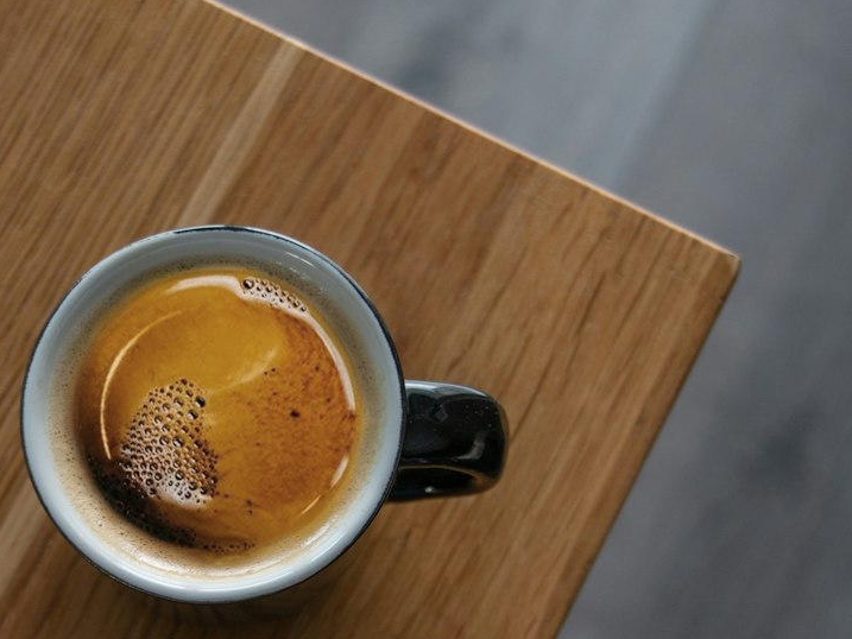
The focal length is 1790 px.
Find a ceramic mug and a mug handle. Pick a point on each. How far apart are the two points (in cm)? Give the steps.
Ceramic mug: pixel (378, 463), depth ≈ 32.8 cm
Mug handle: pixel (449, 442), depth ≈ 33.0 cm
Difference across the image ≈ 1.4 cm
Depth difference = 33.0 - 32.8 = 0.2 cm
Total distance = √(difference across the image² + depth difference²) = √(1.4² + 0.2²) = 1.4 cm
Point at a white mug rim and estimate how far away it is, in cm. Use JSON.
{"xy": [282, 563], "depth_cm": 33.7}
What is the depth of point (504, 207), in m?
0.384
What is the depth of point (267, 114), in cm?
38.6
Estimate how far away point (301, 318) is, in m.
0.341
